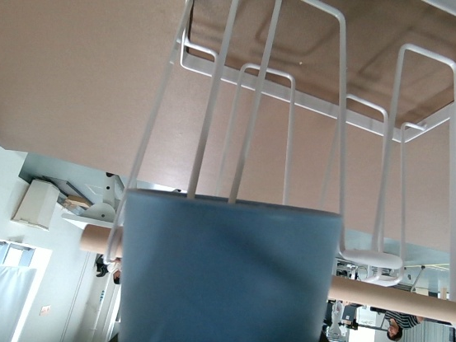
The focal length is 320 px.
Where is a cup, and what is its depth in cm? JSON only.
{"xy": [227, 297], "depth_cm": 8.6}
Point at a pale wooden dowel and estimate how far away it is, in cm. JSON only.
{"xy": [407, 301], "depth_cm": 19.2}
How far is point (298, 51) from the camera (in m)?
0.239
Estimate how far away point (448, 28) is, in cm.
19.8
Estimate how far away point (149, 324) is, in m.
0.089
